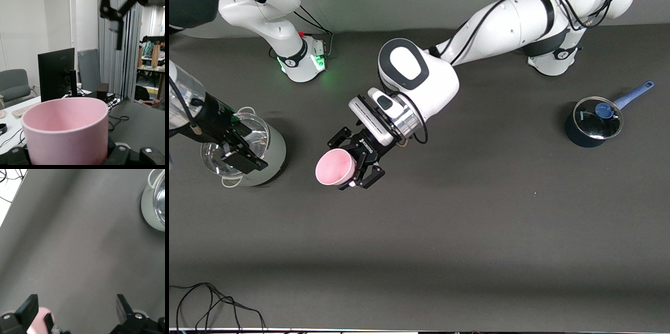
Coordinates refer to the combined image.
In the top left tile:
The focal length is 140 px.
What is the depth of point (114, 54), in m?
2.360
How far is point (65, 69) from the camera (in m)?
0.970
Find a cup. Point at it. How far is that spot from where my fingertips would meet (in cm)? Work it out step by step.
Where the fingertips would meet: at (73, 140), depth ≈ 16.4 cm
Cup: at (64, 133), depth ≈ 8.0 cm
Ahead = object depth − fingertip depth = 8.0 − 16.4 = -8.4 cm
Right of the fingertips ≈ 0.0 cm
Down from the fingertips ≈ -3.6 cm
Total distance = √(ahead² + right² + down²) = √((-8.4)² + 0.0² + (-3.6)²) = 9.1 cm
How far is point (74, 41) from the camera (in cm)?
216.8
